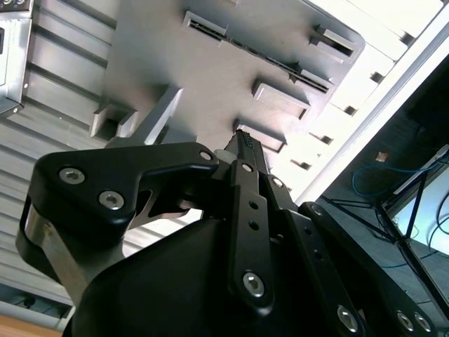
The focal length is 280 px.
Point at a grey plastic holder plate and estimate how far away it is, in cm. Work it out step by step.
Pixel: (158, 52)
Opposite edges: (106, 74), (345, 74)
Size in pixels = 345 − 106 = 239 px
Physical size ≈ 23.6 cm
Distance from the camera = focal length × physical size ÷ size in pixels = 280 × 23.6 ÷ 239 = 27.6 cm
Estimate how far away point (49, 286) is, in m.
0.48
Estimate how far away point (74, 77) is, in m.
0.29
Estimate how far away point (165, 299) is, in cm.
6.0
